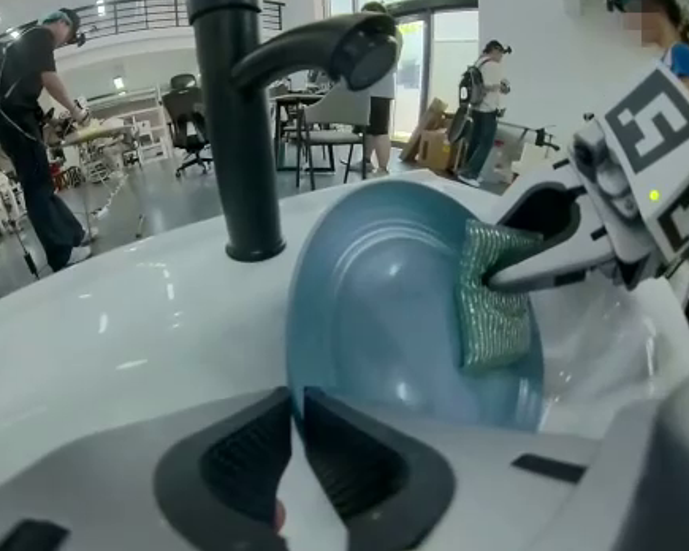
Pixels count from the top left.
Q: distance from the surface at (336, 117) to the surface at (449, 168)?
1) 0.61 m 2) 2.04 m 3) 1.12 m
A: 2
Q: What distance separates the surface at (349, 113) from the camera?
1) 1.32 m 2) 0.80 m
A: 1
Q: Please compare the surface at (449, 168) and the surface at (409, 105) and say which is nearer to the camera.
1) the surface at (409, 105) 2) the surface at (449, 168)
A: 2
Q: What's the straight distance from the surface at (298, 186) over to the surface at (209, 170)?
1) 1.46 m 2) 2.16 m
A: 1
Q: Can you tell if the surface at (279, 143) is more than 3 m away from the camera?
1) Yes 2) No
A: 2
